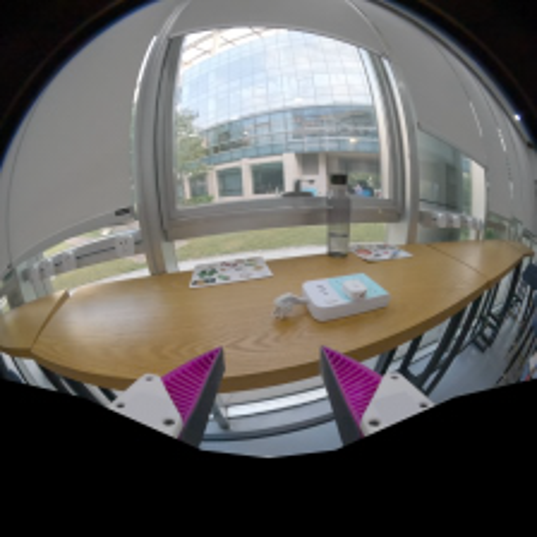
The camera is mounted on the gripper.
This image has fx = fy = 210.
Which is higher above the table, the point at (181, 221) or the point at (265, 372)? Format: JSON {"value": "point at (181, 221)"}
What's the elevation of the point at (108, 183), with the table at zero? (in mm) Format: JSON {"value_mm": 316}
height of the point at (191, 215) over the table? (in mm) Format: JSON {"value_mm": 155}
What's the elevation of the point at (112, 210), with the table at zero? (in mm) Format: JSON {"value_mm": 229}
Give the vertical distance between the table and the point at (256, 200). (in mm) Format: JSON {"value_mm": 176}
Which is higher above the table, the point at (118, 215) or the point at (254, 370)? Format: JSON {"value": "point at (118, 215)"}
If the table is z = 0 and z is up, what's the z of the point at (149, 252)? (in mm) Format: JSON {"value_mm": 73}
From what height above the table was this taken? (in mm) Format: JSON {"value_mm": 229}
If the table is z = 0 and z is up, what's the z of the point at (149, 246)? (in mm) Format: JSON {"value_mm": 92}
